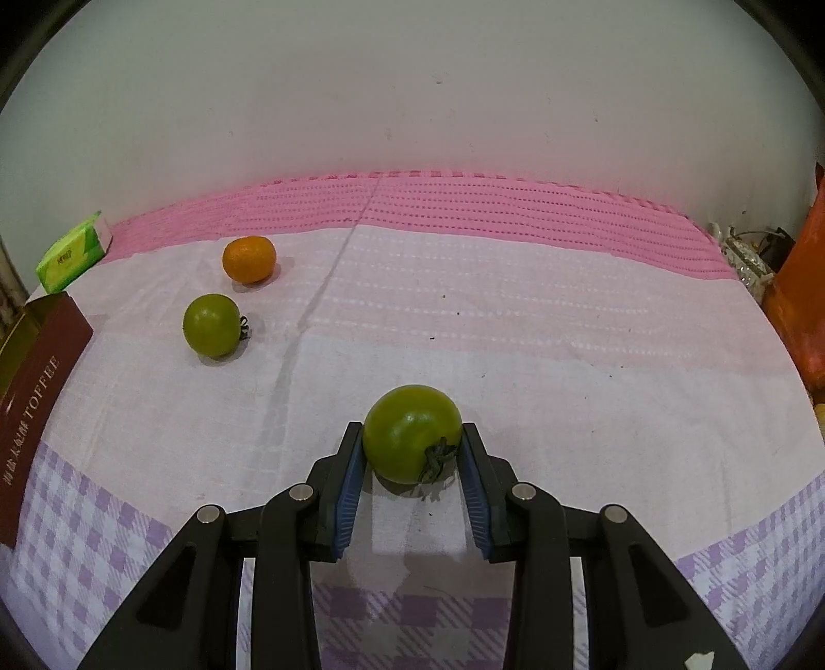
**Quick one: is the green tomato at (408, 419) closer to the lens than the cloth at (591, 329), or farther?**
closer

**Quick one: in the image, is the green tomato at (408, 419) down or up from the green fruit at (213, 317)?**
down

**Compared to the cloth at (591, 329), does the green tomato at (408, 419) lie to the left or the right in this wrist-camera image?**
left

